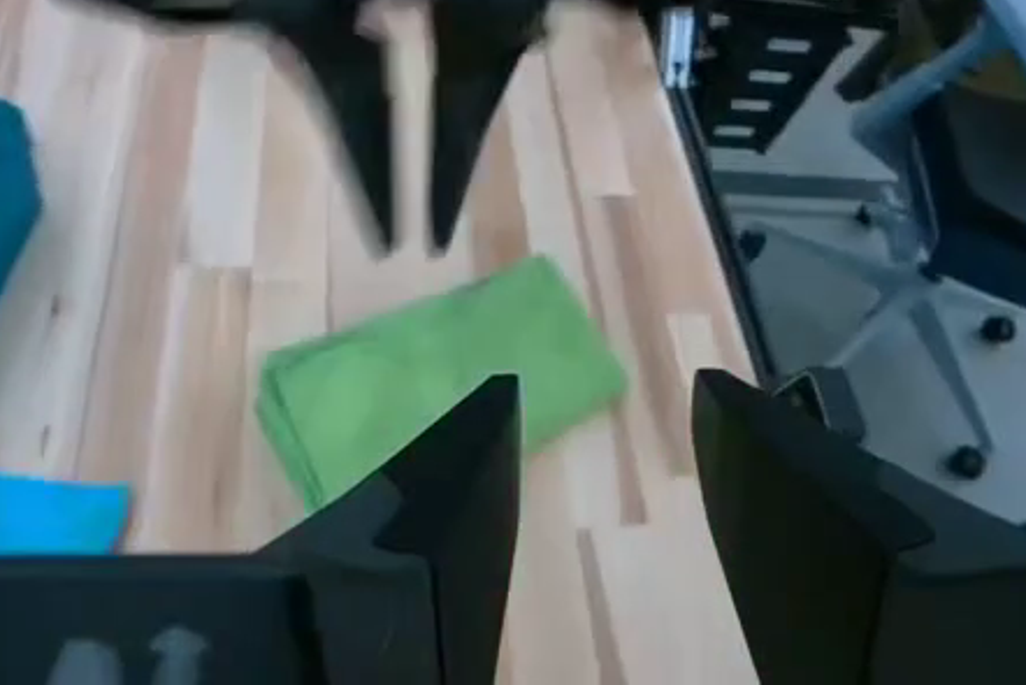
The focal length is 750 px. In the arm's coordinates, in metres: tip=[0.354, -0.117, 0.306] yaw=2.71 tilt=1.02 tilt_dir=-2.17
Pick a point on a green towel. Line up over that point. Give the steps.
Green towel: pixel (365, 384)
Spot straight below the gripper: below the picture
Gap right in the picture ≈ -0.034 m
Gap up in the picture ≈ 0.157 m
Picture right, in the arm's axes = (cos(yaw), sin(yaw)) = (cos(2.71), sin(2.71)) = (-0.908, 0.418)
Picture up, in the arm's axes = (-sin(yaw), cos(yaw)) = (-0.418, -0.908)
Move = gap right × picture right + gap up × picture up = -0.034 × (-0.908, 0.418) + 0.157 × (-0.418, -0.908) = (-0.035, -0.157) m
Target = tip + move = (0.354, -0.117) + (-0.035, -0.157) = (0.319, -0.274) m
Distance to move = √((-0.035)² + (-0.157)²) = 0.161 m
Lined up before moving (within 0.02 m)? 0.161 ≥ 0.02, so no
